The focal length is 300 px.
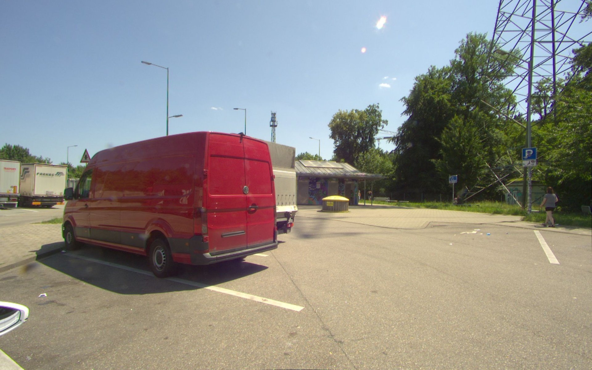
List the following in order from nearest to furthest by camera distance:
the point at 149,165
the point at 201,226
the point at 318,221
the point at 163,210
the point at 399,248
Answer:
the point at 201,226, the point at 163,210, the point at 149,165, the point at 399,248, the point at 318,221

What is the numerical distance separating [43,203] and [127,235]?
2932 cm

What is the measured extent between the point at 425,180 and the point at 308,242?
1743 inches

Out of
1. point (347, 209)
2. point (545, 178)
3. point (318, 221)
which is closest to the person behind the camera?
point (318, 221)

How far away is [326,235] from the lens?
36.2ft

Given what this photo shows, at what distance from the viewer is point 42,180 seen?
27585mm

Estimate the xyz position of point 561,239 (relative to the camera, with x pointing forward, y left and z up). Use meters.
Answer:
(9.97, -8.75, -1.53)

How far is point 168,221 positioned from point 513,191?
43.6 metres

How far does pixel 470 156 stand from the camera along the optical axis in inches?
1208

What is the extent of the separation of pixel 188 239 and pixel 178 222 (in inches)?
13.9

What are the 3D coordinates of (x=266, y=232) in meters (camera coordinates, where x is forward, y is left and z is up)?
(5.92, 0.59, -0.78)

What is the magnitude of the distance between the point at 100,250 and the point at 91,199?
1536 millimetres

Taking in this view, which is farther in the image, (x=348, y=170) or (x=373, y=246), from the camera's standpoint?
(x=348, y=170)

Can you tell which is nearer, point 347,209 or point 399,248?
point 399,248

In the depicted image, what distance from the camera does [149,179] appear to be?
227 inches

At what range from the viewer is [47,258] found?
7.05 m

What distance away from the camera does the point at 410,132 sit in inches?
1918

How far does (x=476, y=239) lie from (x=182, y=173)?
9.26m

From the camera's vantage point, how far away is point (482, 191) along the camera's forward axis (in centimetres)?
4361

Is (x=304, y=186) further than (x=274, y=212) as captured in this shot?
Yes

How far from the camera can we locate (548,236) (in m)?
10.5

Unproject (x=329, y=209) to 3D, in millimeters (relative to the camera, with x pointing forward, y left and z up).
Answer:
(20921, -2304, -1247)

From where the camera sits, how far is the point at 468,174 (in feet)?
103
